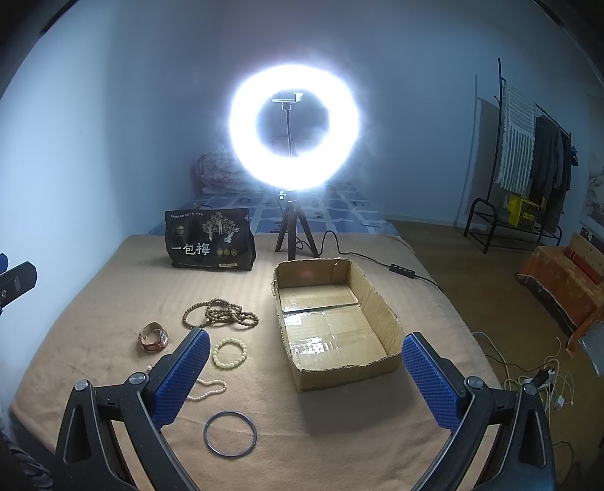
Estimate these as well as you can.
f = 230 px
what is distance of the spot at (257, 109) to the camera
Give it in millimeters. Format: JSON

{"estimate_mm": 419}

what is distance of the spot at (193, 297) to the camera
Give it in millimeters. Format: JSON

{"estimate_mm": 464}

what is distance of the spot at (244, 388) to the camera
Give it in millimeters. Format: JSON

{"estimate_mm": 294}

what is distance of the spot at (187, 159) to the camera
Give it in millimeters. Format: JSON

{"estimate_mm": 1090}

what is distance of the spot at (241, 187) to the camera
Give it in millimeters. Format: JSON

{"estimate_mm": 1233}

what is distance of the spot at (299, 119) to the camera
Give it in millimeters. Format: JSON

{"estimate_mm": 422}

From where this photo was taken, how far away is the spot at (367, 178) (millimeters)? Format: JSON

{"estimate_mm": 1727}

